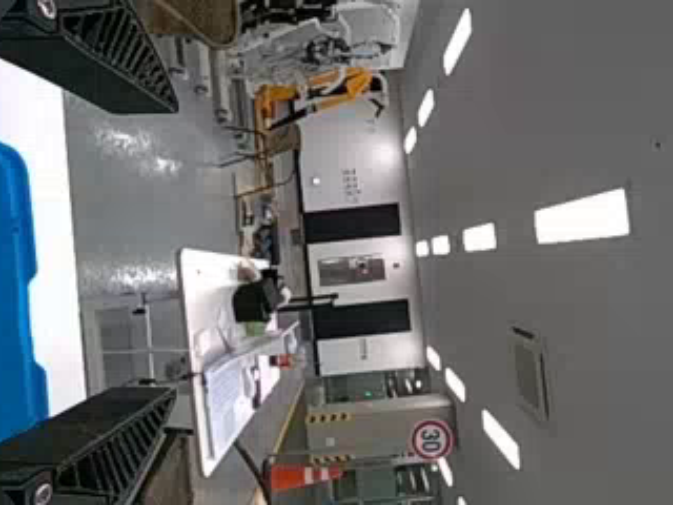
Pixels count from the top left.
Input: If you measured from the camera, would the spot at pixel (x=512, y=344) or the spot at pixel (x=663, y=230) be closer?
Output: the spot at pixel (x=663, y=230)
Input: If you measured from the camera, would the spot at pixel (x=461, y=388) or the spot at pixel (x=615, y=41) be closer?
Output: the spot at pixel (x=615, y=41)
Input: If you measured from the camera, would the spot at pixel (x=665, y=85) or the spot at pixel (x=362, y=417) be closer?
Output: the spot at pixel (x=665, y=85)
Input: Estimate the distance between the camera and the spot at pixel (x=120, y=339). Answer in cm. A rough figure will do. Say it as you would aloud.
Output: two hundred twenty-four centimetres
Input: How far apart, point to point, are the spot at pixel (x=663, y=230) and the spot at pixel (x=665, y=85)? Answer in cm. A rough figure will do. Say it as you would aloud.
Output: seventy-one centimetres
